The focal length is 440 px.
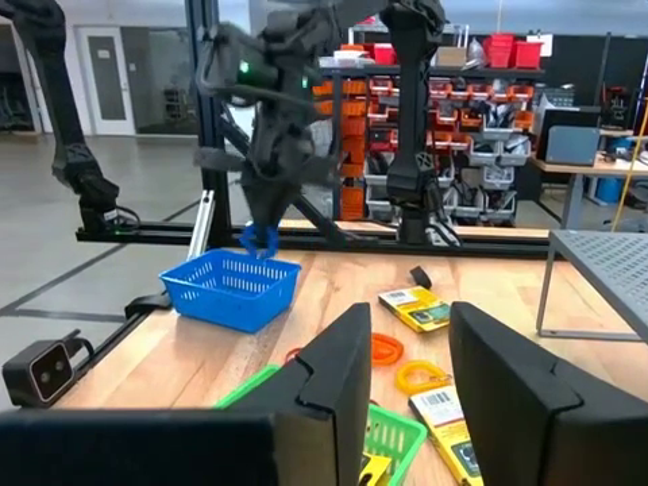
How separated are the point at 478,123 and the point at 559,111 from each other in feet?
1.31

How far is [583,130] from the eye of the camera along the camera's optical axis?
6.755 feet

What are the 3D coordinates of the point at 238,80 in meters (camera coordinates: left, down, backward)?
(0.087, -0.167, -0.456)

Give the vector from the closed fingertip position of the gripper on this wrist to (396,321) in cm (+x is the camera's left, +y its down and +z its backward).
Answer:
(-7.4, 8.4, -45.6)

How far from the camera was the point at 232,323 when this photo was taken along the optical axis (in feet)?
1.81

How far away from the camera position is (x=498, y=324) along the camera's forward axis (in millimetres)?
86

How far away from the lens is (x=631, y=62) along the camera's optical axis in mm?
4328

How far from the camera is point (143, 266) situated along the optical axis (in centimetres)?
285.6

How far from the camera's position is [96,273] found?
9.021 feet

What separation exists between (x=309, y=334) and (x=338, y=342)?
47.1 centimetres

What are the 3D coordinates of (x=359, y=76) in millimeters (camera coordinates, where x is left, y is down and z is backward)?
(-218, -992, -2580)

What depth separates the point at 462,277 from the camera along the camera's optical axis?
695 millimetres

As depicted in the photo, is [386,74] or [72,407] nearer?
[72,407]

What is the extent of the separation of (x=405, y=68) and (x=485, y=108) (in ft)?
5.66

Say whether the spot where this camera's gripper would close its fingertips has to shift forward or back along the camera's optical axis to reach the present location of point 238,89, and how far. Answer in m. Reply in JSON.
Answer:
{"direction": "forward", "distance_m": 0.350}

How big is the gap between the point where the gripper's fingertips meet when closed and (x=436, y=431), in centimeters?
30.7

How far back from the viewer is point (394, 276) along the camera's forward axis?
0.70 meters

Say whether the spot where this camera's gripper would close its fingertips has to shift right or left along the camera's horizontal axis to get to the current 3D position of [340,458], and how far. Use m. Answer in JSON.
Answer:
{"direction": "left", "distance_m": 0.019}

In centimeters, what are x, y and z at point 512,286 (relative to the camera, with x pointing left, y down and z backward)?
(-29.7, 6.9, -65.8)

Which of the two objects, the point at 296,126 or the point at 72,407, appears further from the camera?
the point at 296,126

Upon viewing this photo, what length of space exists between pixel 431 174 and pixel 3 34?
623.9 centimetres

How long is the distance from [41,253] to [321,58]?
3179mm

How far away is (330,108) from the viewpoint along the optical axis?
9.182ft

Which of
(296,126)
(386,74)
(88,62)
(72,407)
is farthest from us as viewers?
(88,62)

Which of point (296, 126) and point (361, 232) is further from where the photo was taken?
point (361, 232)

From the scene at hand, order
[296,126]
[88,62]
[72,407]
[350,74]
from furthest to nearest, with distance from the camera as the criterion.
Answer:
[88,62]
[350,74]
[296,126]
[72,407]

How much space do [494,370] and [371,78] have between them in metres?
2.56
